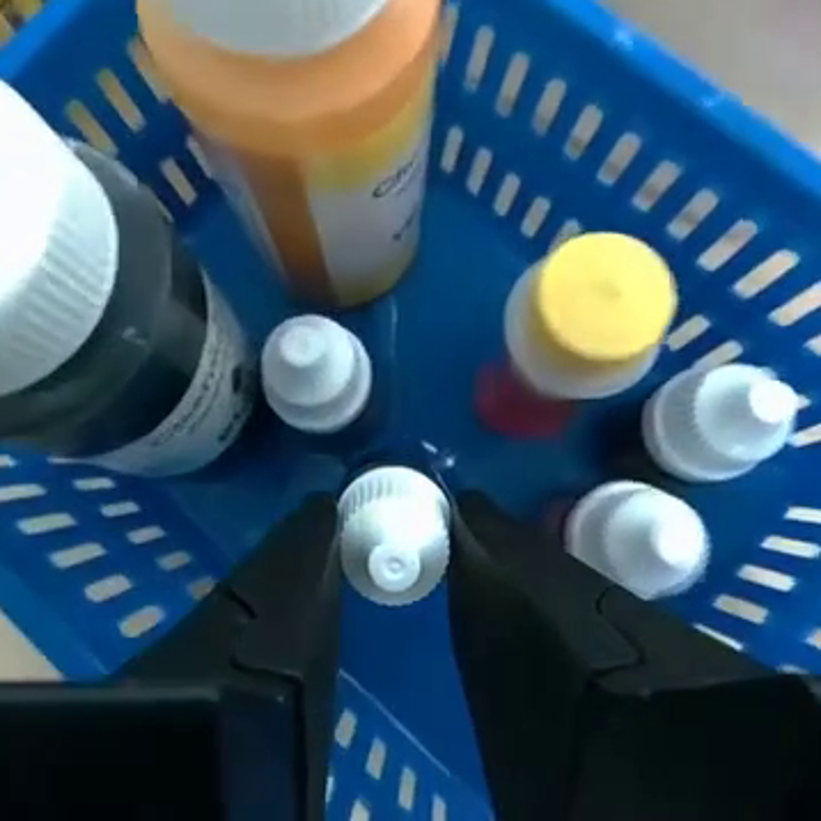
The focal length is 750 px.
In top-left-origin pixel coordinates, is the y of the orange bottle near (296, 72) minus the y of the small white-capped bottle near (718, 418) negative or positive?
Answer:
Negative.
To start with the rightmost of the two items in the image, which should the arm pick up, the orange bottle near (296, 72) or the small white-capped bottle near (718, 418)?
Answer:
The small white-capped bottle.
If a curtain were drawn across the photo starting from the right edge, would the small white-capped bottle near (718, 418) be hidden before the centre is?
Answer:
Yes.
